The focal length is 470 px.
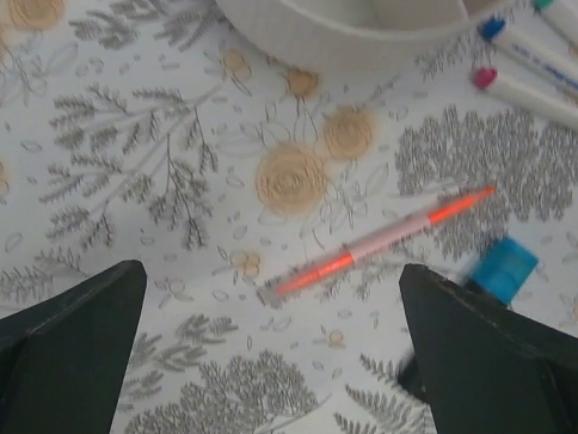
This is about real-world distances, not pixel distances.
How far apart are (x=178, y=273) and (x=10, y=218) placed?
0.092 metres

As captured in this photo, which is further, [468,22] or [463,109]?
[463,109]

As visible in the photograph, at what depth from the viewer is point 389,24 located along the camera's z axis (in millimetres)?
234

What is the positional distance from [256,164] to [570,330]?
218 millimetres

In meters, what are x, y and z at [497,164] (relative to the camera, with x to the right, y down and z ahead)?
(0.122, -0.031, 0.277)

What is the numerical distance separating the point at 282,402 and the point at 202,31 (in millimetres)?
210

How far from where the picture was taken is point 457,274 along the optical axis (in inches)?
10.95

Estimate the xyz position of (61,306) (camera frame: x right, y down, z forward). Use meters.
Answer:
(-0.050, 0.020, 0.102)

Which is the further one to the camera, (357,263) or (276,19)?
(357,263)

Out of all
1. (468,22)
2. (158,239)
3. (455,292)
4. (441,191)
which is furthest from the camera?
(441,191)

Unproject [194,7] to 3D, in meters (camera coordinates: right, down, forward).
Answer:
(-0.050, -0.111, 0.246)

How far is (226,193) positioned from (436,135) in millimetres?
124

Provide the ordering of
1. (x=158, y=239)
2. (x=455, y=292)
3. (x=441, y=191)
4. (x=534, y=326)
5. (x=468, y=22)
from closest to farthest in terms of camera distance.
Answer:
1. (x=534, y=326)
2. (x=455, y=292)
3. (x=468, y=22)
4. (x=158, y=239)
5. (x=441, y=191)

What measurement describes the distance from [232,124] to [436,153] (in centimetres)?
11.7

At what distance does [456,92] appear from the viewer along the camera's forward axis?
10.63 inches

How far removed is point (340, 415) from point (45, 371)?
22.0cm

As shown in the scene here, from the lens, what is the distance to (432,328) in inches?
4.81

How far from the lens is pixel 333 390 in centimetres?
27.2

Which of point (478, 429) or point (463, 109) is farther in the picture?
point (463, 109)

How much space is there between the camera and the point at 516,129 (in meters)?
0.277

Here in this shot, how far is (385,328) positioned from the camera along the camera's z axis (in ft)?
0.899

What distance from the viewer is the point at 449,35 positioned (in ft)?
0.563

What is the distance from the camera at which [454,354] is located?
0.355ft
